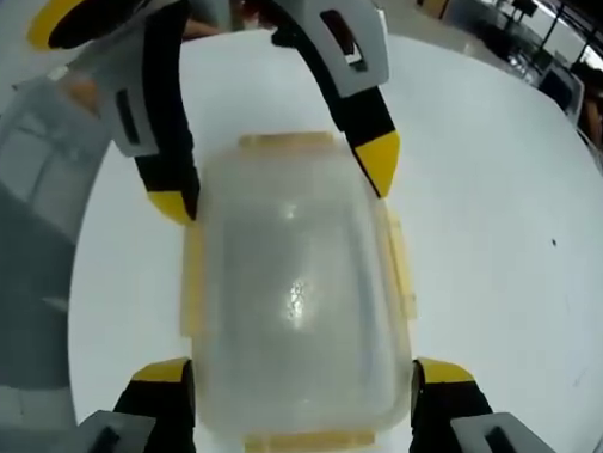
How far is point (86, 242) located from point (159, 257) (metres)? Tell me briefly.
About 0.105 m apart.
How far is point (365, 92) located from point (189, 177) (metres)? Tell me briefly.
About 0.093 m apart.
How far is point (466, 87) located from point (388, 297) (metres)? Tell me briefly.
About 0.431 m apart.
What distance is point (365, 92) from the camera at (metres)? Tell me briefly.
Depth: 0.088 m.
